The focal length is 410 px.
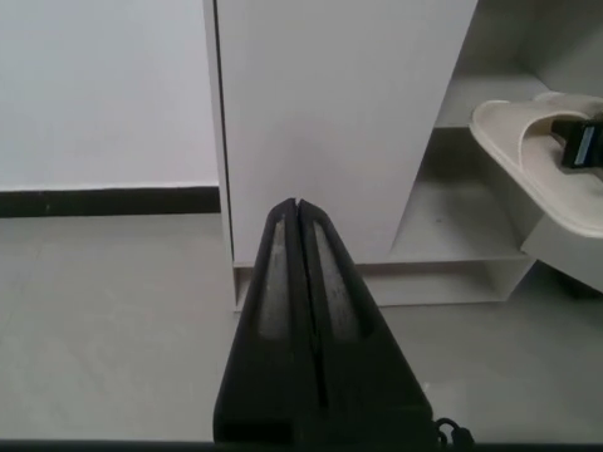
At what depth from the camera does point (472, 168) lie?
28.64 inches

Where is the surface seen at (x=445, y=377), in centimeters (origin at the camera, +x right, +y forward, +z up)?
(21.6, 63.5, -23.1)

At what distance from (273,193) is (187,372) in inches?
12.11

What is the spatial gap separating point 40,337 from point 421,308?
0.621 m

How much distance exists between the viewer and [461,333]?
68.7 cm

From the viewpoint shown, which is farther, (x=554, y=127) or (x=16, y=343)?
(x=16, y=343)

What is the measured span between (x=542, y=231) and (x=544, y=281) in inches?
8.95

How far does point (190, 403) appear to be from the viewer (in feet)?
1.827

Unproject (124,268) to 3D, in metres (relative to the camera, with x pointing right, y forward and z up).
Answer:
(-0.310, 0.681, -0.074)

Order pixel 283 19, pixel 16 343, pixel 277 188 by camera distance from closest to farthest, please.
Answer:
pixel 283 19
pixel 277 188
pixel 16 343

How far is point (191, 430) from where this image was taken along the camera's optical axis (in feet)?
1.751

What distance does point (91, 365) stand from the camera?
0.571 m

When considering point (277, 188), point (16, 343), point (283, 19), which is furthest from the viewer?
point (16, 343)

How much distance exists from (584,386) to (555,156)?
17.68 inches

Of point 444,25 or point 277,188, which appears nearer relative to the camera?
point 444,25

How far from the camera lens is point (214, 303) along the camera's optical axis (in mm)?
659

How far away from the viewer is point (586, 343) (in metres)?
0.702

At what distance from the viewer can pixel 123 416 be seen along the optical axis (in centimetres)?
53.5

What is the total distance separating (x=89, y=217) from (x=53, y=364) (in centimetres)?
28.3

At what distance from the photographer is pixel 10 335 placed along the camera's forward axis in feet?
1.918

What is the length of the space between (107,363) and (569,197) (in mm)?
606

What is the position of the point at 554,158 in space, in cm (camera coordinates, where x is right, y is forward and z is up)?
(23.2, 39.6, 6.2)

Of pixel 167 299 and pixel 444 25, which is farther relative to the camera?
pixel 167 299
